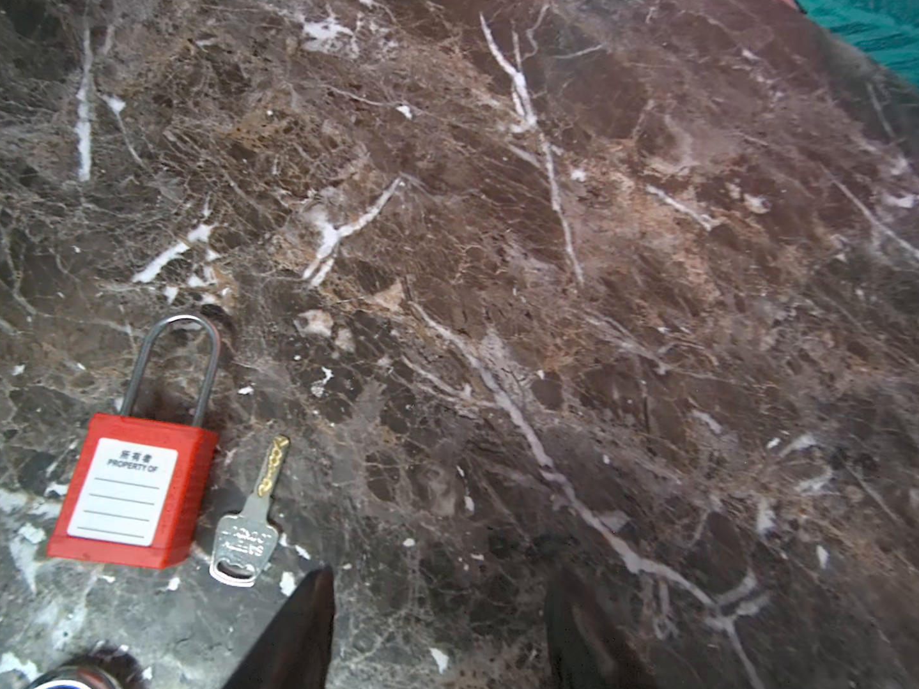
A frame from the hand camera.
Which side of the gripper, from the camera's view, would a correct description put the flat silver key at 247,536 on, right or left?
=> left
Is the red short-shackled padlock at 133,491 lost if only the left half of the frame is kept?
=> no
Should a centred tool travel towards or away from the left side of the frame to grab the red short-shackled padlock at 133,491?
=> towards
